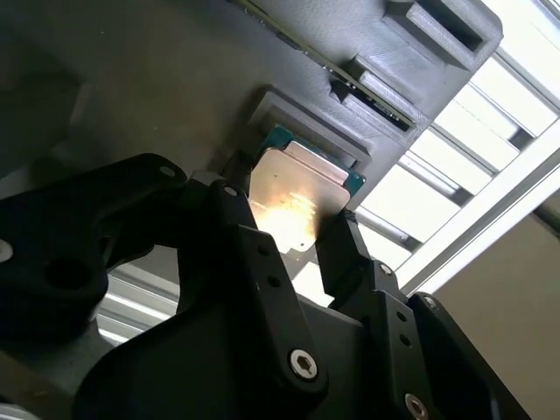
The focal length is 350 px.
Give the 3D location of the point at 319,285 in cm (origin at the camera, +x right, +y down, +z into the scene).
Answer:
(2.7, 5.0, 22.8)

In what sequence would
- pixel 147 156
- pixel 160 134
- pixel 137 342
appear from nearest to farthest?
pixel 137 342 → pixel 147 156 → pixel 160 134

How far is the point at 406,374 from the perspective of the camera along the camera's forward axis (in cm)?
7.3

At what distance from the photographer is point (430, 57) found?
0.480ft

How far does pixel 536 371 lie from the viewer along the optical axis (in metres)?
1.704

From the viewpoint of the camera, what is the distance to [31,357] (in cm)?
5.5

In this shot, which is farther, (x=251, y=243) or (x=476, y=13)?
(x=476, y=13)

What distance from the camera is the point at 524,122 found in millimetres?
172

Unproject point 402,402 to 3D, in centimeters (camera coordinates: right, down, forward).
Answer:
(2.4, 3.7, 6.5)

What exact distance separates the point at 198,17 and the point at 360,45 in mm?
68

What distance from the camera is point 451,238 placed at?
0.690 ft

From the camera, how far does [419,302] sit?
0.361 ft

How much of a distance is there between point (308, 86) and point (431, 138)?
71mm

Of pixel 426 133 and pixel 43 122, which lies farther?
pixel 426 133

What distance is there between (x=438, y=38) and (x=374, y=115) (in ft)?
0.113

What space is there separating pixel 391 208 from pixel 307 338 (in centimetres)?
14.5

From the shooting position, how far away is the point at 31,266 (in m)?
0.059

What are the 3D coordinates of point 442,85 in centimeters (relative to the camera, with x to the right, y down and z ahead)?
(7.3, -5.6, 15.4)

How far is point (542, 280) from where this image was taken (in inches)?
53.09

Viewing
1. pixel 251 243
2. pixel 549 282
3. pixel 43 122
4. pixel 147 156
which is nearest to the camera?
pixel 251 243

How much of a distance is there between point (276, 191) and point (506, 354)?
6.416 feet

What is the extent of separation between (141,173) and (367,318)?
77 mm

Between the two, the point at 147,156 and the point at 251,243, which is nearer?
the point at 251,243
